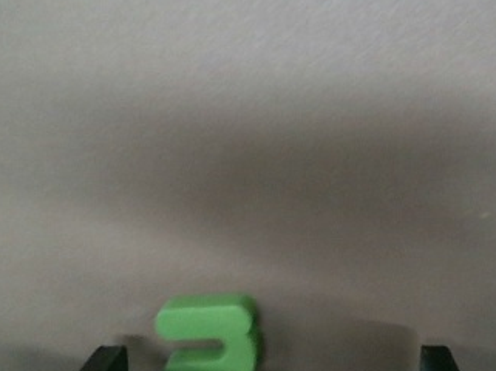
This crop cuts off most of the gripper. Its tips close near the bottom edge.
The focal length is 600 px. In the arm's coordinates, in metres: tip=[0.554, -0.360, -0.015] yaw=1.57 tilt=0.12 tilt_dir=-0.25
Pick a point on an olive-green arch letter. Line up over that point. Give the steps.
Olive-green arch letter: at (243, 348)
Where the gripper would land: (273, 367)
Error right in the picture ≈ -0.006 m
Error up in the picture ≈ 0.013 m
Picture right, in the arm's axes = (cos(yaw), sin(yaw)) = (cos(1.57), sin(1.57)) = (0.001, 1.000)
Picture up, in the arm's axes = (-sin(yaw), cos(yaw)) = (-1.000, 0.001)
Move = error right · picture right + error up · picture up = -0.006 · (0.001, 1.000) + 0.013 · (-1.000, 0.001) = (-0.013, -0.006) m
Goal = tip + move = (0.554, -0.360) + (-0.013, -0.006) = (0.541, -0.366) m
Distance to move = √((-0.013)² + (-0.006)²) = 0.014 m
Lined up before the move (within 0.02 m)? 0.014 < 0.02, so yes
